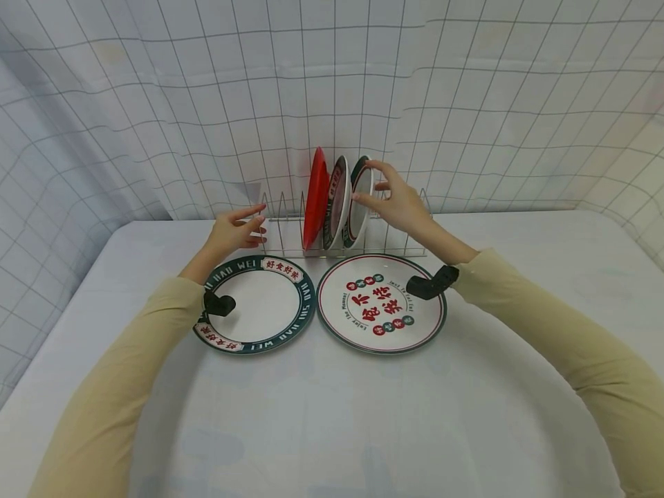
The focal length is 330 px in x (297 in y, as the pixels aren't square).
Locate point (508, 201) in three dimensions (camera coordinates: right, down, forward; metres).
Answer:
(0.357, -0.108, 0.697)

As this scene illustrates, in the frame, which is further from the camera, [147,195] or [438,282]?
[147,195]

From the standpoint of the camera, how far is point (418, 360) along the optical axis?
476 mm

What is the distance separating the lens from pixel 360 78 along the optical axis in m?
0.50

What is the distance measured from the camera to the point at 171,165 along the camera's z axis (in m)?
0.59

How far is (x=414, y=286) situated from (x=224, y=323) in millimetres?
292

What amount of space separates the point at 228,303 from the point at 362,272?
235 millimetres

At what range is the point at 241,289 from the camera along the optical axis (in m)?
0.56

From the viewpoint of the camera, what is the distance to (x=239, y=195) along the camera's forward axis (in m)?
0.65

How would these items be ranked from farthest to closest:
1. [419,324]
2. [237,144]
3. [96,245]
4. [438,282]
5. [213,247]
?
[96,245] → [237,144] → [419,324] → [213,247] → [438,282]

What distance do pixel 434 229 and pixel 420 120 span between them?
27.1 cm

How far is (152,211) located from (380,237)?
0.48 m

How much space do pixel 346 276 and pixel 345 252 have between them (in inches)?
2.23

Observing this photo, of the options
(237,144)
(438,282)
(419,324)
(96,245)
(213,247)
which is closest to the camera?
(438,282)

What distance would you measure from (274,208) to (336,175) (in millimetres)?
137

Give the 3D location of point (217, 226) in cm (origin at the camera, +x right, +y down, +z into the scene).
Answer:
(-18.1, -3.9, 51.0)

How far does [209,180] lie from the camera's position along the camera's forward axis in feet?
2.04

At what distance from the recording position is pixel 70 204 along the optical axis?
568 millimetres

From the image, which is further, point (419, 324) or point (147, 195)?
point (147, 195)

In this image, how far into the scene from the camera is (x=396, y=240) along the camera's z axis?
616mm

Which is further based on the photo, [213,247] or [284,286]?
[284,286]

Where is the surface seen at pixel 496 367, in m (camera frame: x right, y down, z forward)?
(0.222, 0.179, 0.465)

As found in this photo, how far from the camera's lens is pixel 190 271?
1.403ft
